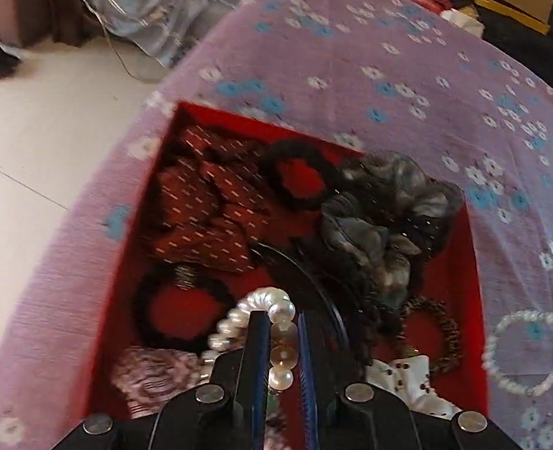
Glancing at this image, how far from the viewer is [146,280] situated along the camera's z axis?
0.19 metres

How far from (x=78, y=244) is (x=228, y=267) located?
0.10m

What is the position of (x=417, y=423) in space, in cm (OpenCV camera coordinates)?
(3.3, 4.6, 7.1)

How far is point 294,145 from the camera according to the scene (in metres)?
0.21

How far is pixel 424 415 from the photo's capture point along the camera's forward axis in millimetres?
73

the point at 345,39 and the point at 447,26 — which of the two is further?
the point at 447,26

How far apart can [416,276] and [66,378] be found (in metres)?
0.22

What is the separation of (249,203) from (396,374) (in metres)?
0.13

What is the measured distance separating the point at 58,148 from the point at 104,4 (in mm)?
570

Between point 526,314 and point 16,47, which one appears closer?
point 526,314

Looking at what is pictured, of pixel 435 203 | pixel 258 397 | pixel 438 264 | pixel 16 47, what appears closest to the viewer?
pixel 258 397

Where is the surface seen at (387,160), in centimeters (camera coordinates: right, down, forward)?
(7.4, -4.3, 23.4)

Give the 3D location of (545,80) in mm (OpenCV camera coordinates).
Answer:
(1057, -577, 1065)

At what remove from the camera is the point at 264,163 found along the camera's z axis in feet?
0.75

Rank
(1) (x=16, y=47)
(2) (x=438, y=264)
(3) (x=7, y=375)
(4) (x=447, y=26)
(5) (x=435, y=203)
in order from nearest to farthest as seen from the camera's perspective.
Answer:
(3) (x=7, y=375), (5) (x=435, y=203), (2) (x=438, y=264), (4) (x=447, y=26), (1) (x=16, y=47)

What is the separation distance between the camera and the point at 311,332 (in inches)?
4.24

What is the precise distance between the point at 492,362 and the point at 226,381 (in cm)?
25.0

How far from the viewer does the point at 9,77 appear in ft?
3.92

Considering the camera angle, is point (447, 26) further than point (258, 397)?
Yes

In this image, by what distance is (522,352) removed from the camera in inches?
9.92

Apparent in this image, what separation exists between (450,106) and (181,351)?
40.6 centimetres

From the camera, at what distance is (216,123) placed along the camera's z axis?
0.24 meters

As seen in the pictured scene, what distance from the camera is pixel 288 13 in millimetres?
399
